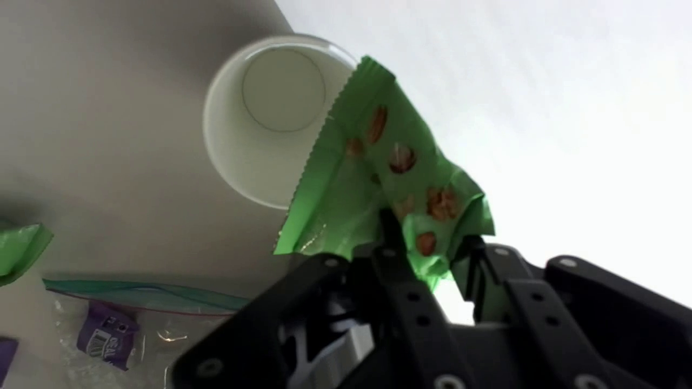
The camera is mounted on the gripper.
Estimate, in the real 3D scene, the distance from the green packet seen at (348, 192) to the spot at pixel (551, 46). 27.0 cm.
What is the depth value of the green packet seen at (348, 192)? 17.0 cm.
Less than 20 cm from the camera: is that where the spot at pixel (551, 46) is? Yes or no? No.
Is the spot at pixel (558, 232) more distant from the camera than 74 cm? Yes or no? No.
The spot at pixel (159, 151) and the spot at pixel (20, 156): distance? 9.5 cm.
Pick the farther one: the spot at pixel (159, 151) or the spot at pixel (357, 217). The spot at pixel (159, 151).
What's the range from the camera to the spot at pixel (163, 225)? 33.2 cm.
